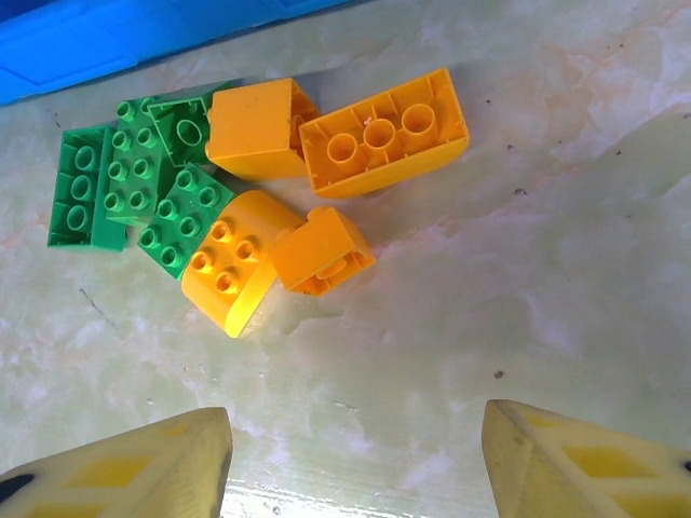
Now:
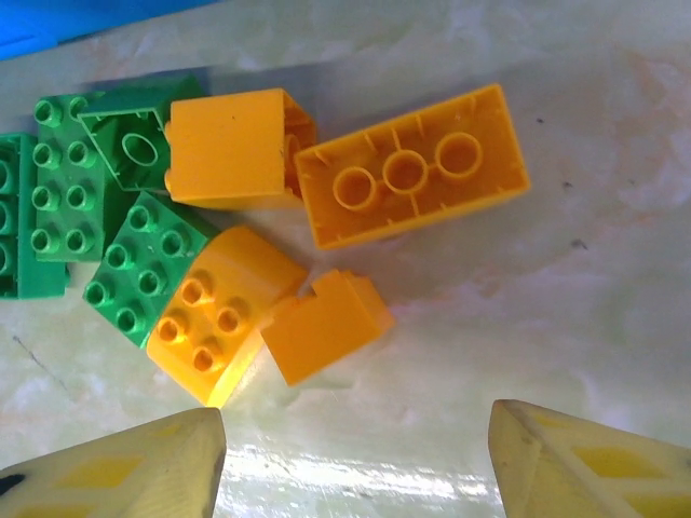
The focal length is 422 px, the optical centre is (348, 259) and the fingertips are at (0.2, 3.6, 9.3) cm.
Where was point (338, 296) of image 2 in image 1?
[325, 219]
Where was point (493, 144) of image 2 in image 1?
[443, 110]
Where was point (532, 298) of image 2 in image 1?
[485, 235]
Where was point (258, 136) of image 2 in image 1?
[273, 111]
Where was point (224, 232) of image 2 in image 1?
[246, 192]
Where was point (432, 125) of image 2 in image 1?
[400, 101]
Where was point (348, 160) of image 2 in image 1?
[338, 130]
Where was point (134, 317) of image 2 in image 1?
[174, 254]
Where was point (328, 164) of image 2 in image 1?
[324, 135]
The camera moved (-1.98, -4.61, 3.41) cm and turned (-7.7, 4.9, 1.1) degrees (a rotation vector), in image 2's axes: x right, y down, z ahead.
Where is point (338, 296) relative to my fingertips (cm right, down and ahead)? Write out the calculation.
Same point in image 1: (325, 219)
Lens distortion: small
Without the rotation = (325, 219) rotated by (7.7, -4.9, -1.1) degrees = (286, 161)
Shift in y = 161 - 296 = -135 px
Pixels from centre = 161 - 259 = -98 px
Depth = (focal length * move down - pixels from centre * move ahead) / shift = (422 * (-4.61) - (-98) * 3.41) / (-135) = (-1945.42 - (-334.18)) / (-135) = -1611.24 / (-135) = 11.9 cm
Right of the camera = (x - centre x) * depth / focal length = (338 - 348) * 11.9 / 422 = -0.3 cm
Down from the camera = (y - centre y) * depth / focal length = (296 - 259) * 11.9 / 422 = 1.0 cm
Offset = (right, down, depth) - fingertips = (-0.3, 1.0, 11.9) - (0.2, 3.6, 9.3) = (-0.5, -2.6, 2.6) cm
Between the fingers? no
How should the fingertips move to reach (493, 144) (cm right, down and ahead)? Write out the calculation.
Same point in image 1: (443, 110)
Lens distortion: small
Without the rotation = (443, 110) rotated by (7.7, -4.9, -1.1) degrees = (407, 44)
Shift in y = 44 - 144 = -100 px
Pixels from centre = 44 - 259 = -215 px
Depth = (focal length * move down - pixels from centre * move ahead) / shift = (422 * (-4.61) - (-215) * 3.41) / (-100) = (-1945.42 - (-733.15)) / (-100) = -1212.27 / (-100) = 12.1 cm
Right of the camera = (x - centre x) * depth / focal length = (493 - 348) * 12.1 / 422 = 4.2 cm
Down from the camera = (y - centre y) * depth / focal length = (144 - 259) * 12.1 / 422 = -3.3 cm
Offset = (right, down, depth) - fingertips = (4.2, -3.3, 12.1) - (0.2, 3.6, 9.3) = (4.0, -6.9, 2.8) cm
Between the fingers? no
